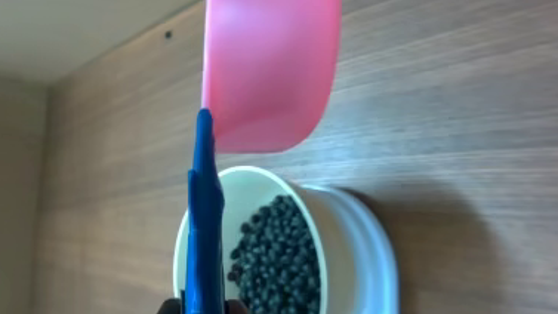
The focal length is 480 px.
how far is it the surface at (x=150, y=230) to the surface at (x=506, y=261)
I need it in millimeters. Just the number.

445

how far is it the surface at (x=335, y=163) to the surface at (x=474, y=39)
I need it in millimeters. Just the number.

148

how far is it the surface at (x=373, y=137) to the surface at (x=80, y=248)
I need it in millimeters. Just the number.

594

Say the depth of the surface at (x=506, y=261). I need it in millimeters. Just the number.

336

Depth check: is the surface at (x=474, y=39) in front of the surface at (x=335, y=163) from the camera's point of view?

Yes

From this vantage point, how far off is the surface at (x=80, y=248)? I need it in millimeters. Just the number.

796

